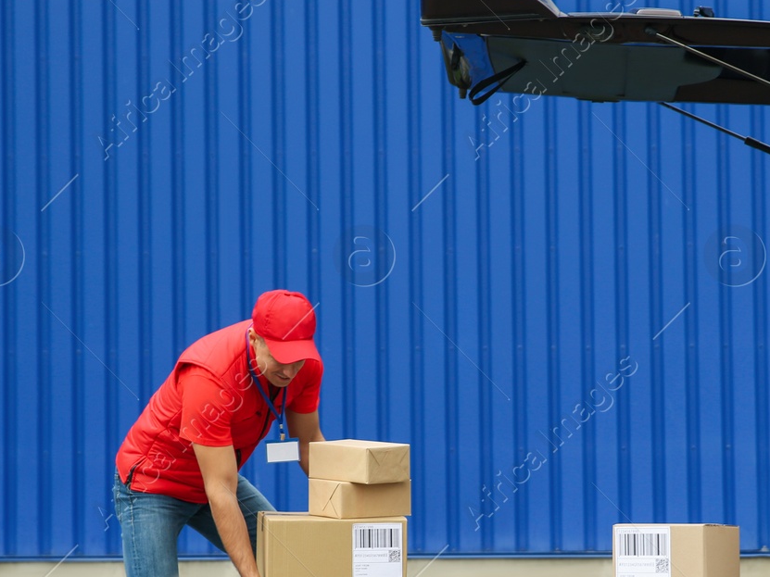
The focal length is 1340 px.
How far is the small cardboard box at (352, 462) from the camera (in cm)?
455.1
